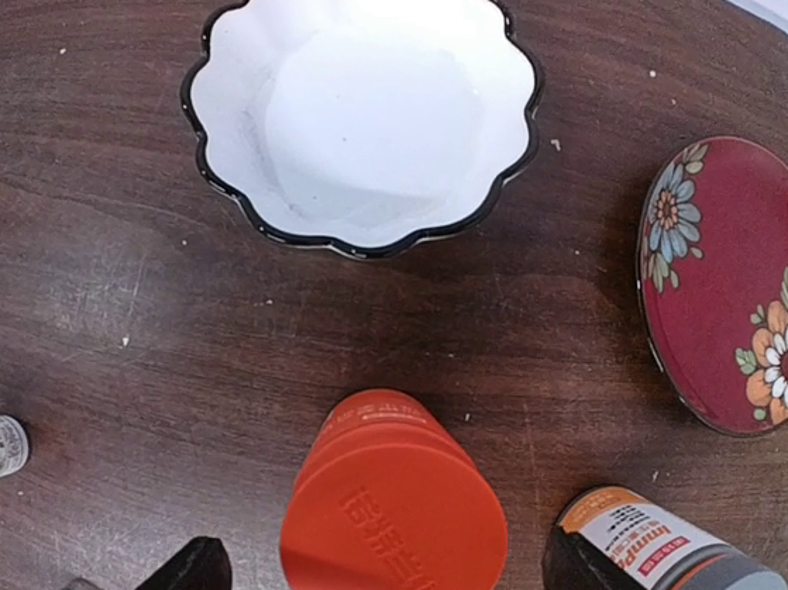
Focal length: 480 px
I want a half-size crop that includes the lid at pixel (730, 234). Which half do I discard, left or right?
A. left
B. right
A.

If I push the lid from its left side, will it move away from the centre or toward the centre of the photo?
A. away from the centre
B. toward the centre
A.

